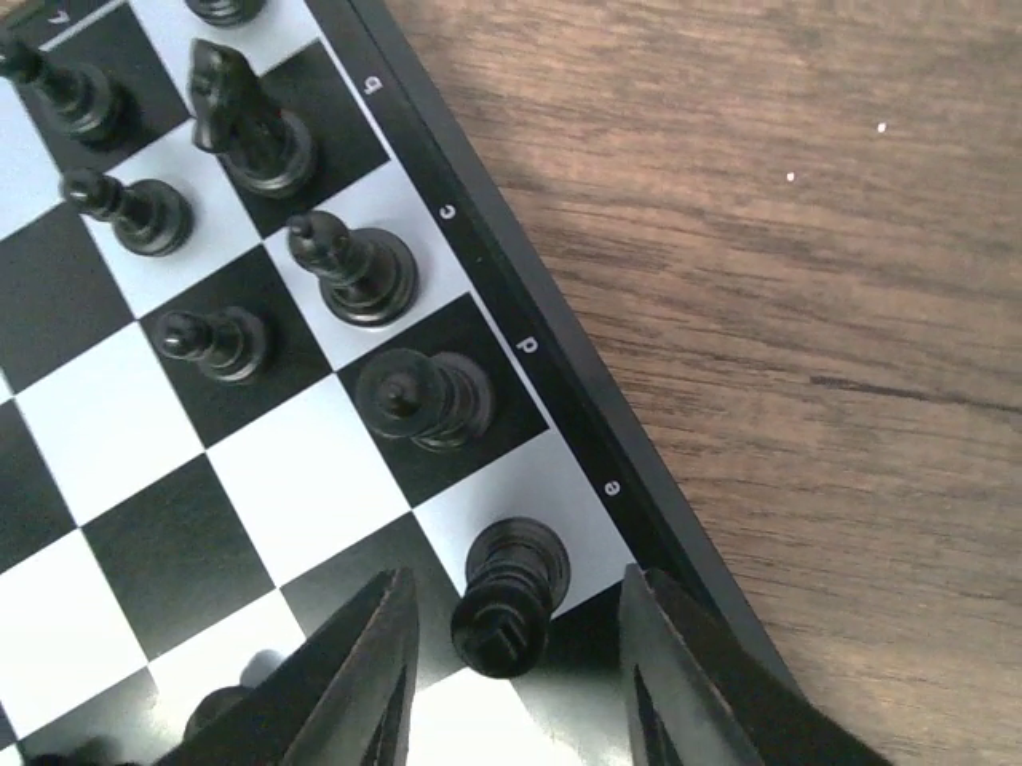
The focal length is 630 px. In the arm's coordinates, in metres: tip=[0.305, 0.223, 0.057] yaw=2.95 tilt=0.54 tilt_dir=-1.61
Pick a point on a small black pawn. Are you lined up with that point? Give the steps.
Small black pawn: pixel (225, 342)
Where the gripper would land: (518, 607)
Gap right in the picture ≈ -0.055 m
Gap up in the picture ≈ 0.043 m
Picture right, in the arm's axes = (cos(yaw), sin(yaw)) = (cos(2.95), sin(2.95)) = (-0.982, 0.190)
Picture up, in the arm's axes = (-sin(yaw), cos(yaw)) = (-0.190, -0.982)
Move = gap right × picture right + gap up × picture up = -0.055 × (-0.982, 0.190) + 0.043 × (-0.190, -0.982) = (0.046, -0.053) m
Target = tip + move = (0.305, 0.223) + (0.046, -0.053) = (0.351, 0.170) m
Distance to move = √(0.046² + (-0.053)²) = 0.070 m
Lined up (within 0.02 m)? 0.070 ≥ 0.02, so no
